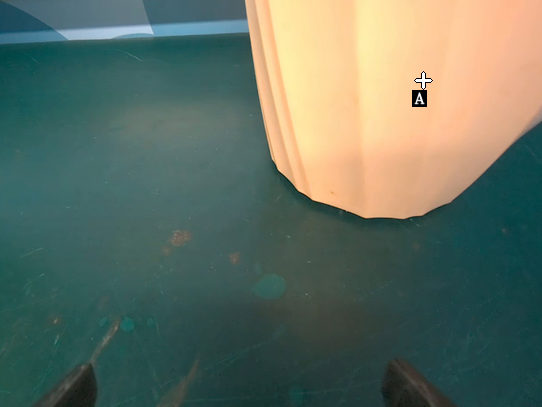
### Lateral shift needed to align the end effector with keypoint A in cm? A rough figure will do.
right 8

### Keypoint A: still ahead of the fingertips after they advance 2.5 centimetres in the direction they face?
yes

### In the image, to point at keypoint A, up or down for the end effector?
up

